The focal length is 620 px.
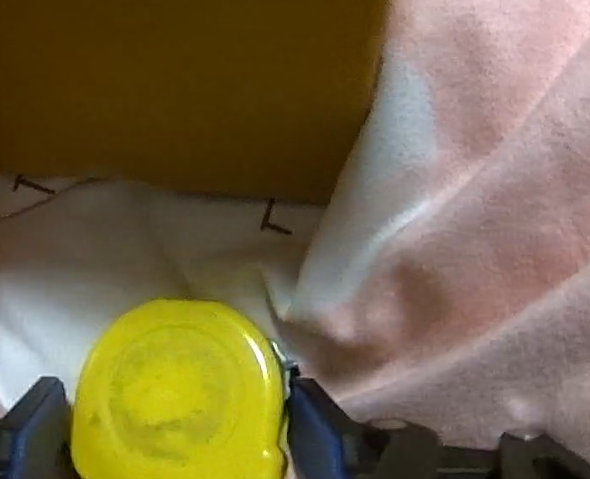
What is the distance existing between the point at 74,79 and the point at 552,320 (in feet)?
0.347

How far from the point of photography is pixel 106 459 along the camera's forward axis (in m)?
0.124

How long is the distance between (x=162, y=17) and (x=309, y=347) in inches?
3.28

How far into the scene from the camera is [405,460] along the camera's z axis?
0.285ft

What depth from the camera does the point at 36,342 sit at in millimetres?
158

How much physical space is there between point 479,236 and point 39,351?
11.5 cm

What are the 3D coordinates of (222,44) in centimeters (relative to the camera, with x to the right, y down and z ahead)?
(-1.3, -3.7, 11.5)

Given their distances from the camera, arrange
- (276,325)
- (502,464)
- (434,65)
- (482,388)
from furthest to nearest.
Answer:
(276,325) → (434,65) → (482,388) → (502,464)

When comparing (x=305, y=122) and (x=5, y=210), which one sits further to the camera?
(x=5, y=210)

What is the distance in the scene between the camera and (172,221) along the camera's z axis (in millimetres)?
169

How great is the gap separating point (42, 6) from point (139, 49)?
0.021m

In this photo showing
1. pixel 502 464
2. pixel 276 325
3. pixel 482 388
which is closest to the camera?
pixel 502 464

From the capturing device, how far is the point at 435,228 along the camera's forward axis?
0.128 metres

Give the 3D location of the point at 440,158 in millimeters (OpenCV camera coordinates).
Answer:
(31, -17, 131)

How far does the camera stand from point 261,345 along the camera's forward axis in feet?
0.425

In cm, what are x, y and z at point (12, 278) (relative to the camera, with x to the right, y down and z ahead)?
(-7.8, 1.1, 16.3)

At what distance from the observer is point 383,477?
0.082 metres

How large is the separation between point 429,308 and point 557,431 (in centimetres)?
4.5

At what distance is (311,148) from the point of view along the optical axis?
14.5 cm

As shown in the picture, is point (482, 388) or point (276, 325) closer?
point (482, 388)

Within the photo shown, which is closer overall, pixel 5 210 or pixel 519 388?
pixel 519 388

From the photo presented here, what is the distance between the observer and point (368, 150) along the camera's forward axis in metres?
0.139

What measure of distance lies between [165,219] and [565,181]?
0.343 feet
